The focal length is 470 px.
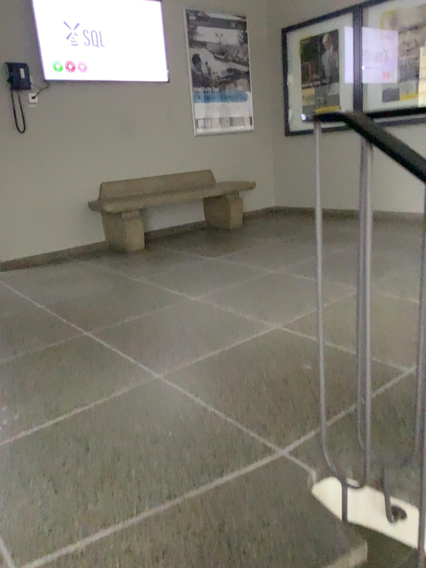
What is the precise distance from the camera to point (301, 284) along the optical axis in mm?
2980

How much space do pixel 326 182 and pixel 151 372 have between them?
366cm

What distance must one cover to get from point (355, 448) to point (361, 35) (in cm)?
434

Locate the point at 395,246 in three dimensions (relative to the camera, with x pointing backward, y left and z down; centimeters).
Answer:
(-364, -141, -24)

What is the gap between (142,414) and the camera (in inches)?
64.3

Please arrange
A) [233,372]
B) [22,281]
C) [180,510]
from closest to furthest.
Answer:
[180,510] → [233,372] → [22,281]

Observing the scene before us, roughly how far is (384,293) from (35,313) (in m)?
2.04

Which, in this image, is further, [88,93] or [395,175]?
[395,175]

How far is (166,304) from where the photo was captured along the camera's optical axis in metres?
2.80

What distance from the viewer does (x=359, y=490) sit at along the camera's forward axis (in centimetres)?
129

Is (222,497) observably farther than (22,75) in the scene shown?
No

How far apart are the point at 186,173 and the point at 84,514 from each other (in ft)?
13.5

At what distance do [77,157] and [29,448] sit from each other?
10.7 feet

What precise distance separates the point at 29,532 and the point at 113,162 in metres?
3.77

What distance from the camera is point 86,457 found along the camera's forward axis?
4.69ft

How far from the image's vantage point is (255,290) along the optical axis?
2896mm

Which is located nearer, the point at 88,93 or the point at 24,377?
the point at 24,377

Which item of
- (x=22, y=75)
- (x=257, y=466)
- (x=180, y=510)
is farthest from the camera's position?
(x=22, y=75)

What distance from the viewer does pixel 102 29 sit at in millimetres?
4133

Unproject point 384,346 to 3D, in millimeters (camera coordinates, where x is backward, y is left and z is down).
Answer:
(-2076, -757, 301)

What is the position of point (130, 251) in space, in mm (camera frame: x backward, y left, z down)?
(-4195, 722, -241)

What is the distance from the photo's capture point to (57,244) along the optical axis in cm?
424

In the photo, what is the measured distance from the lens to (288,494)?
1215 millimetres
